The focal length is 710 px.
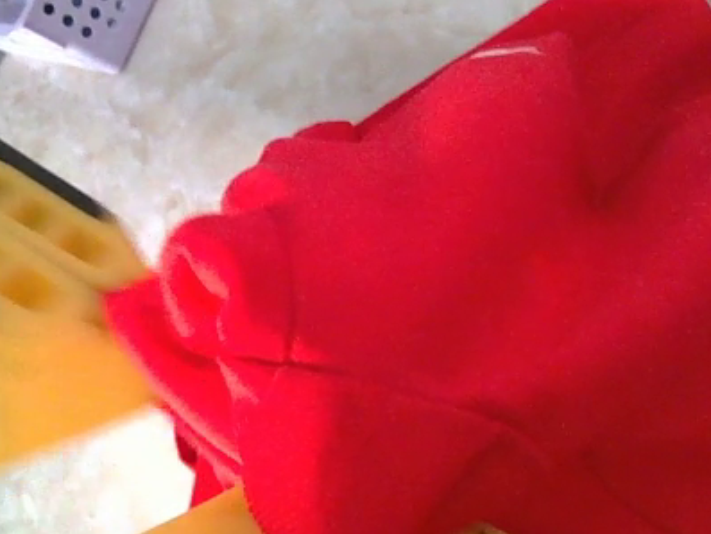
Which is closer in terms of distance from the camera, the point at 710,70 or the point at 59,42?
the point at 710,70

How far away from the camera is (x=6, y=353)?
115 millimetres

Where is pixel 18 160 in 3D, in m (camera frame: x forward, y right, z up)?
(0.151, -0.074, 0.023)

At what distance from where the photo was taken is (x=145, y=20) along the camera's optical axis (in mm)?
509

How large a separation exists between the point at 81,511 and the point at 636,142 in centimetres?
34.2

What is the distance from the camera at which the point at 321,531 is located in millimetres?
68

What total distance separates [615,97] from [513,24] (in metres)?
0.069

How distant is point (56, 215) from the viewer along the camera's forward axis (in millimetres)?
145

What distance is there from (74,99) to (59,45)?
82mm

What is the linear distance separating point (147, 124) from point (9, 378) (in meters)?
0.377

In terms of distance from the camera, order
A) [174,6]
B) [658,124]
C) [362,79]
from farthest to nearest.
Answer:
1. [174,6]
2. [362,79]
3. [658,124]

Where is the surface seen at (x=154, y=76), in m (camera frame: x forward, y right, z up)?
(0.480, -0.140, 0.133)

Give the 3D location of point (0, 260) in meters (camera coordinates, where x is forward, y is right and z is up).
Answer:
(0.127, -0.066, 0.001)

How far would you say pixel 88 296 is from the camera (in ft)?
0.423

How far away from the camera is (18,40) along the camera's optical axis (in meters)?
0.480

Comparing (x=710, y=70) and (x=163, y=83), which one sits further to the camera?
(x=163, y=83)

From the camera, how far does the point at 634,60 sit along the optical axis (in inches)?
10.24

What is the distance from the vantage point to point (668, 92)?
251 mm

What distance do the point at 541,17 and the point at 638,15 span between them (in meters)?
0.041

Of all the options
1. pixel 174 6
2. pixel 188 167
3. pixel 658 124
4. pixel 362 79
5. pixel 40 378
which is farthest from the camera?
pixel 174 6

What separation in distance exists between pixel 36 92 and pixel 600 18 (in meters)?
0.491

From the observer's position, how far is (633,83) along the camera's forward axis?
0.256m
